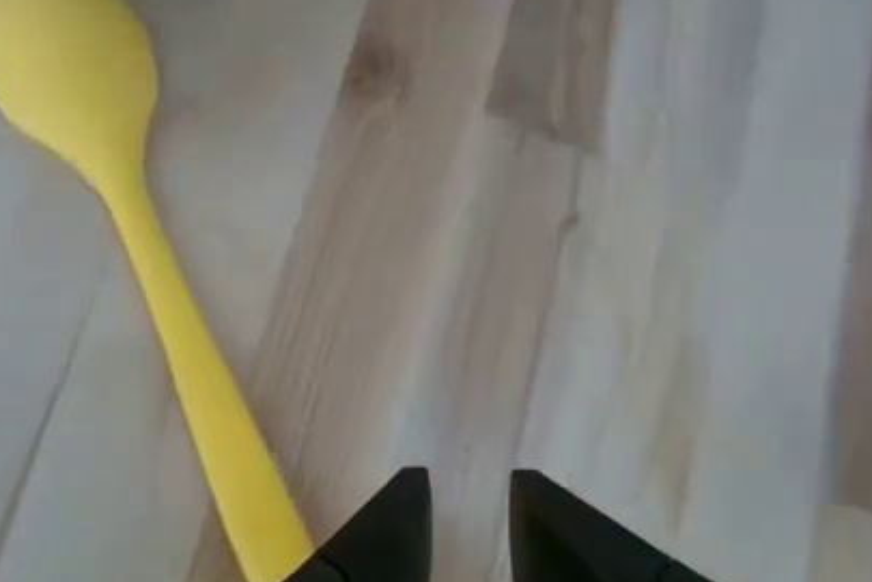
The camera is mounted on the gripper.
Is the tool tip left of the yellow spoon? Yes or no? no
Compute the up-down displacement of the yellow spoon from the gripper's pointing axis in the tool frame. (Unit: millimeters) Answer in a sentence. To bring the jaws onto the yellow spoon vertically in the wrist view, the gripper should travel 73 mm up.
find the forward offset of the yellow spoon from the fingertips along the tool axis
(Unit: millimeters) Answer in a sentence. To be level with the yellow spoon, the gripper must still advance 100 mm.
